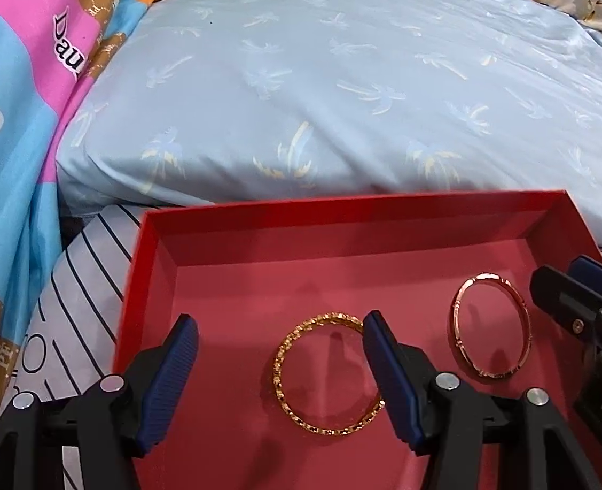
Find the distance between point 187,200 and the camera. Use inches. 7.9
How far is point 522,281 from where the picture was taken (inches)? 6.8
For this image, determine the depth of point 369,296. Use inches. 6.7
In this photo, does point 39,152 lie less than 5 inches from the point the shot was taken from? no
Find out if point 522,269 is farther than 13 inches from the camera no
